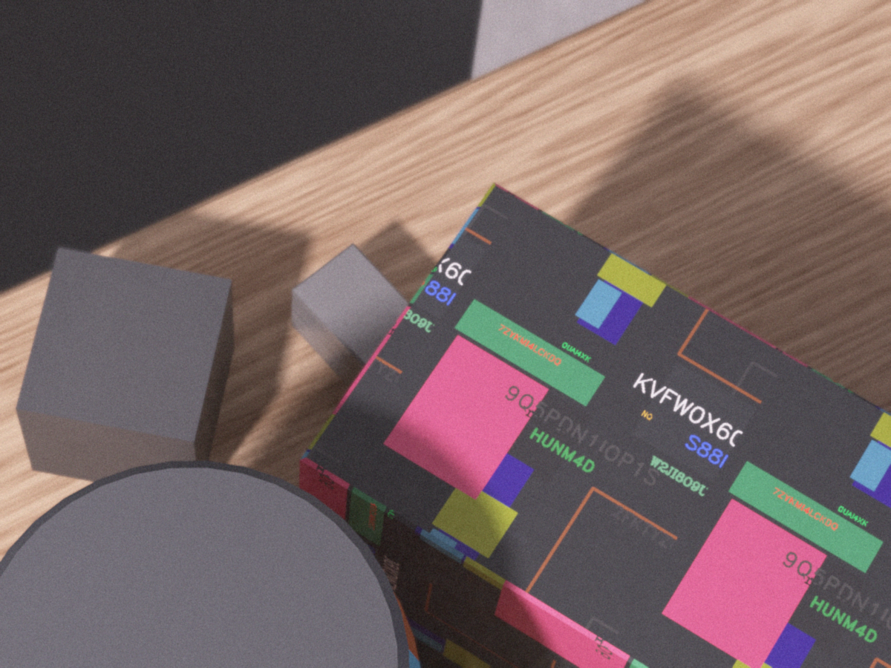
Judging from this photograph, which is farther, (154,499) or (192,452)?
(192,452)

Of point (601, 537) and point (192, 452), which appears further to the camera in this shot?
point (192, 452)

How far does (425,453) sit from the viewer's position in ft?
1.465

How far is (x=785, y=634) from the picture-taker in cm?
43.7

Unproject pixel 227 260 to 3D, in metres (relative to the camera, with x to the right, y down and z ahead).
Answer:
(-0.049, -0.016, 0.549)

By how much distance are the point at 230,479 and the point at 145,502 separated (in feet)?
0.048

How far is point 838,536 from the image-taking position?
445 mm

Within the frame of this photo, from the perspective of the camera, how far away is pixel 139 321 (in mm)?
502

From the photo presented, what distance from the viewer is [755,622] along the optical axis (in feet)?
1.437

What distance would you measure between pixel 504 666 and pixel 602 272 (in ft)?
0.264

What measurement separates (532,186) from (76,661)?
0.206m

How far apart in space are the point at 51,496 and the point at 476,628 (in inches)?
4.26

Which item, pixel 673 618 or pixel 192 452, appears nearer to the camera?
pixel 673 618

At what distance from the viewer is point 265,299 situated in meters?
0.546

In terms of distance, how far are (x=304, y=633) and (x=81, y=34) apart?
61.6 centimetres

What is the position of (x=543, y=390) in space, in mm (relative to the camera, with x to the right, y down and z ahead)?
(18, 10, 453)

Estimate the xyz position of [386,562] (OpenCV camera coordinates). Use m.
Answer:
(-0.011, 0.043, 0.467)

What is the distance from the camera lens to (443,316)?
1.501 feet

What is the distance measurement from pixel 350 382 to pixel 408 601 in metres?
0.070

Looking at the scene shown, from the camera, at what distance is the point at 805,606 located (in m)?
0.440

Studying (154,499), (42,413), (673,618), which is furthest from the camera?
(42,413)

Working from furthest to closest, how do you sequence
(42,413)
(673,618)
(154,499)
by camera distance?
(42,413)
(673,618)
(154,499)

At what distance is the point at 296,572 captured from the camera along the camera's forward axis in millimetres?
400
